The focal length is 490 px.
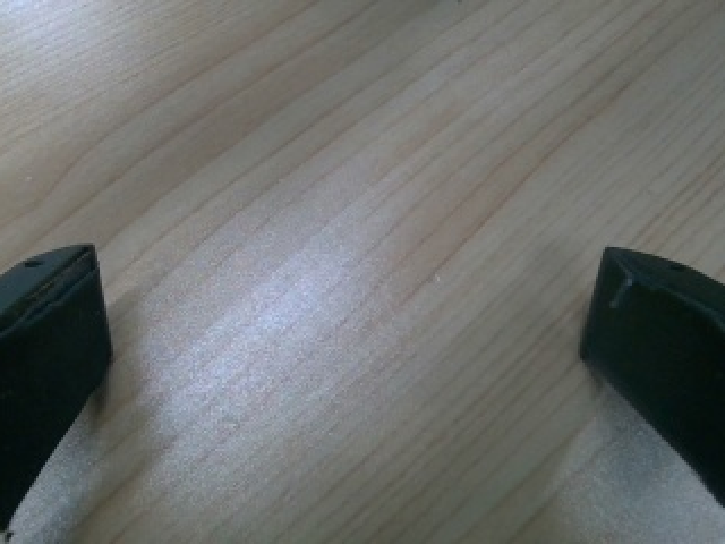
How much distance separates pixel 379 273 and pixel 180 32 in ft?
0.276

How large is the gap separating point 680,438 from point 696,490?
3.2 cm

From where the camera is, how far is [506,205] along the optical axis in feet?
0.381

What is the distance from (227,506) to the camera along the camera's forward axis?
3.36 inches

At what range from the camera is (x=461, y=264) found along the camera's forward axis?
0.109 meters

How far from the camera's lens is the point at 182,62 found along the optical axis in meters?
0.122

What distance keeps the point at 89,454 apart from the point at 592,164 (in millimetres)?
126

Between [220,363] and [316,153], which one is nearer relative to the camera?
[220,363]

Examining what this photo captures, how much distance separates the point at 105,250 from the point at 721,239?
0.450ft

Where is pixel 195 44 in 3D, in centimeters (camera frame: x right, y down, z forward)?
(-4.4, -6.0, 12.5)

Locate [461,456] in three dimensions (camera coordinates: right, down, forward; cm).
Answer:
(1.8, 3.4, 9.4)

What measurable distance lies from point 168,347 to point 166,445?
0.73 inches

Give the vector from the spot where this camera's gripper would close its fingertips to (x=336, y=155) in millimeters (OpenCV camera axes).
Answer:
(-5, -30, 4)

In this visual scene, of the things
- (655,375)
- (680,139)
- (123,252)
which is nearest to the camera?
(655,375)

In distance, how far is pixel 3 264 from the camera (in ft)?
0.317

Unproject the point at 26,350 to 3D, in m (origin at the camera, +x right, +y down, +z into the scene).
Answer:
(-0.044, 0.010, 0.060)

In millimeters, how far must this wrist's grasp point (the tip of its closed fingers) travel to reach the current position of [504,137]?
51

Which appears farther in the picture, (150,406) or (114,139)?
(114,139)

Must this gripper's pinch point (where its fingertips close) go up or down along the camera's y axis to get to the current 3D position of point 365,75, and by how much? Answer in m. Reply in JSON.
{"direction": "up", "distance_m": 0.052}

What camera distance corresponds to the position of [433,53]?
0.132 meters

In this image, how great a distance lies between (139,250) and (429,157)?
7.0 centimetres

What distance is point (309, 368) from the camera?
9.7 cm

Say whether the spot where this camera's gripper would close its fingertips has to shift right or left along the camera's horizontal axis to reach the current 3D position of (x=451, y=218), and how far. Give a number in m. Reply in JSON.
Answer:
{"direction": "right", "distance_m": 0.021}

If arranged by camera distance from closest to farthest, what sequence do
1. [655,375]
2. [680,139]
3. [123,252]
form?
1. [655,375]
2. [123,252]
3. [680,139]

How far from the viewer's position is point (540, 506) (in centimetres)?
9.2

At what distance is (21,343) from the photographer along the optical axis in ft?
0.194

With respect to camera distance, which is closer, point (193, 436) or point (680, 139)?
point (193, 436)
